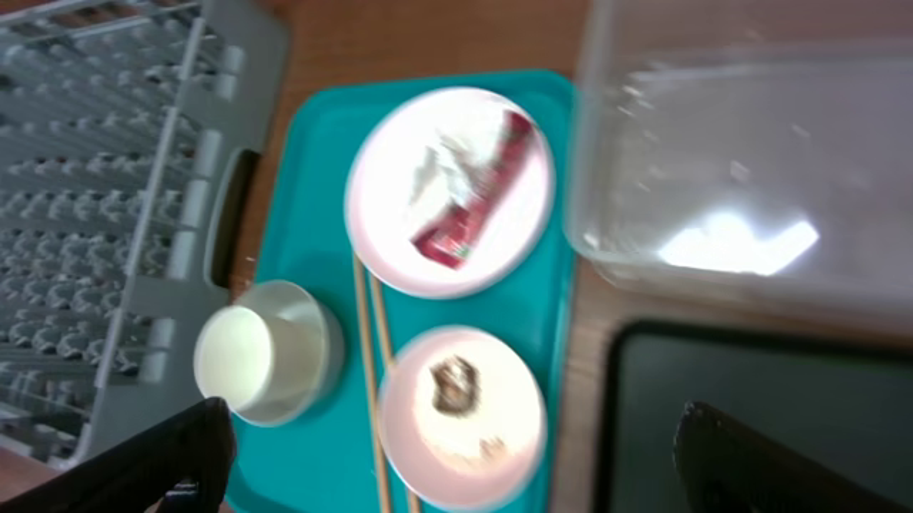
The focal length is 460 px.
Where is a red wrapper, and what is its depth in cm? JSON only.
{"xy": [445, 241], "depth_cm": 38.4}
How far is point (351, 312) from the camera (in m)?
0.423
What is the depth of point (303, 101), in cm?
51.1
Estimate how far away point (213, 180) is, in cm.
46.7
